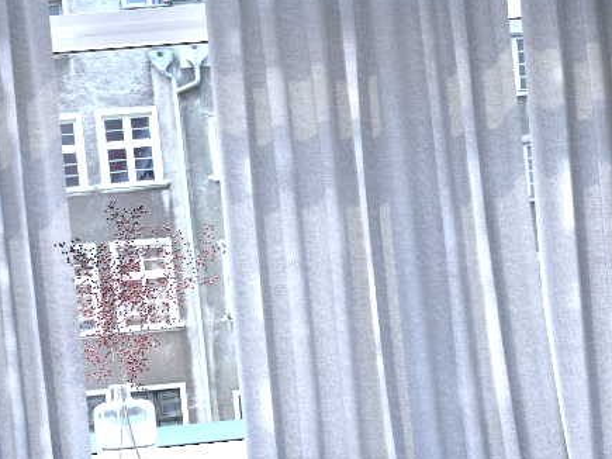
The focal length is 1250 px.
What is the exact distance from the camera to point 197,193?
395 centimetres

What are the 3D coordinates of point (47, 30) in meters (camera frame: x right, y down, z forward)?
(-0.71, -0.55, 3.60)

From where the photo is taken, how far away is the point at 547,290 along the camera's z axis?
354cm

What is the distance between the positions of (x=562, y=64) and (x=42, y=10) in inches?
57.5

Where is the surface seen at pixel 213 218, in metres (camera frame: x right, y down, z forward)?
(-0.29, -0.03, 3.94)

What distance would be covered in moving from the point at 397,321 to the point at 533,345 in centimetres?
39

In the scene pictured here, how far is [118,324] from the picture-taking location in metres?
3.92

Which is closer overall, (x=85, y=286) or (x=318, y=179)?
(x=318, y=179)

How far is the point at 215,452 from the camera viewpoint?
3.87 m

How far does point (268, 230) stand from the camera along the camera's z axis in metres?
3.50

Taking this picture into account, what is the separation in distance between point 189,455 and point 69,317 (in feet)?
2.08

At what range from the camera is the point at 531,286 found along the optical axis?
352 cm

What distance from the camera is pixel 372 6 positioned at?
3576 millimetres

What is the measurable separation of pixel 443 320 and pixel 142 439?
3.16ft

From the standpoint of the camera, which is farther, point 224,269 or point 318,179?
point 224,269

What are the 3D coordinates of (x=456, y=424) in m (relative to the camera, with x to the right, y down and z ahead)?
(0.42, 0.55, 3.45)

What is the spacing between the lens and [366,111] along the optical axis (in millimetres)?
3520

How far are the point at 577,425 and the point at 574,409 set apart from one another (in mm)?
50

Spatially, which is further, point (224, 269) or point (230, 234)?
point (224, 269)

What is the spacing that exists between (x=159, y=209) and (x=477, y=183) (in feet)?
3.34

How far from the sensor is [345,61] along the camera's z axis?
3542 mm
